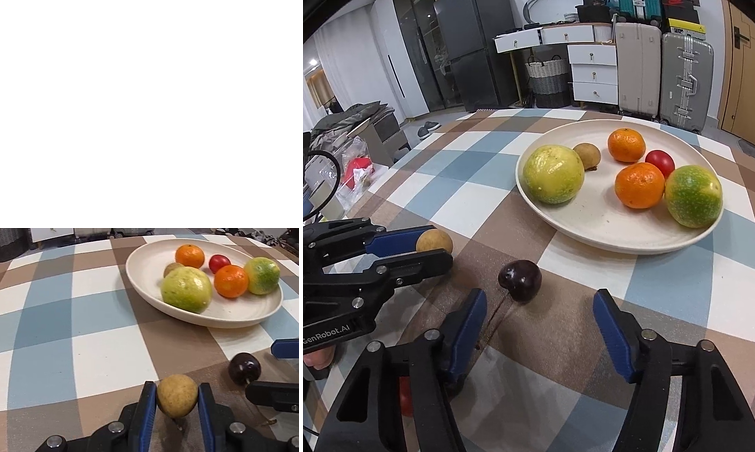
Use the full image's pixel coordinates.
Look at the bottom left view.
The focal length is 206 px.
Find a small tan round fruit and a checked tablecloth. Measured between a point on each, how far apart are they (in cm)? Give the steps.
Small tan round fruit: at (178, 395), depth ~ 10.8 cm
Checked tablecloth: at (49, 325), depth ~ 18.1 cm
Gap in the image plane ~ 13.8 cm
Depth gap = 18.1 - 10.8 = 7.3 cm
Straight-line distance = sqrt(gap in the image plane**2 + depth gap**2) = sqrt(13.8**2 + 7.3**2) = 15.6 cm
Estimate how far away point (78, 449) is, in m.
0.067
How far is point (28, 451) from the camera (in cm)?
9.7
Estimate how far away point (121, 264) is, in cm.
27.9
